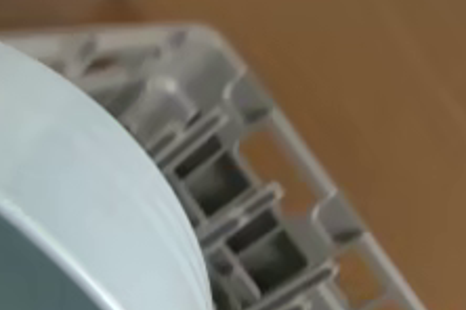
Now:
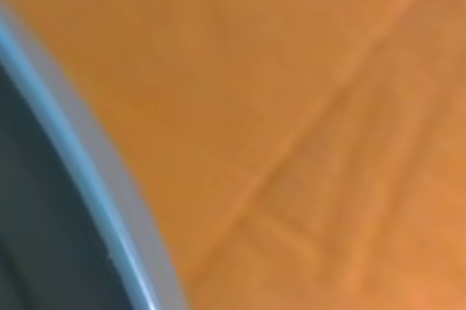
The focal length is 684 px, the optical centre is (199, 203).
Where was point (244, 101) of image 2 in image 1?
out of view
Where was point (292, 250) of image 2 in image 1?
out of view
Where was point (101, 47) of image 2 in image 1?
out of view
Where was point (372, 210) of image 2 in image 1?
out of view
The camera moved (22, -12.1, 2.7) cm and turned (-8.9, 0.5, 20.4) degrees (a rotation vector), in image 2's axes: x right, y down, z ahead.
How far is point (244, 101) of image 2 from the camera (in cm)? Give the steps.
In image 1: out of view, so can't triangulate
Depth by eye ≈ 43.2 cm
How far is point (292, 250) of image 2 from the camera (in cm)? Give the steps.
In image 1: out of view, so can't triangulate
Depth by eye ≈ 48.4 cm
